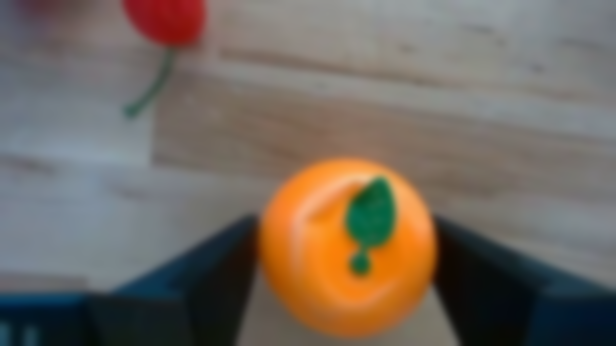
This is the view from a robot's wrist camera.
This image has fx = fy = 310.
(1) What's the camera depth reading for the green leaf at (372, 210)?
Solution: Around 8.3 cm
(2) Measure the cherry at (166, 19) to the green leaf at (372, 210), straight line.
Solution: Around 9.0 cm
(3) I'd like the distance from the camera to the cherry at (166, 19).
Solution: Around 10.2 cm
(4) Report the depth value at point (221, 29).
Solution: Around 12.0 cm
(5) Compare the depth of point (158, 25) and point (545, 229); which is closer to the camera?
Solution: Point (158, 25)
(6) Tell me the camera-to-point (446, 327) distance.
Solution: Around 12.5 cm
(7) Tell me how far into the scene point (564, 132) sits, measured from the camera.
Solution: Around 12.5 cm
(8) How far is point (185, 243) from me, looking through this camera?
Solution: Around 12.1 cm
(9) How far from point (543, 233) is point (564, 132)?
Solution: Around 4.2 cm
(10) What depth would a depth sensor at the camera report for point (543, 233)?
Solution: Around 12.6 cm
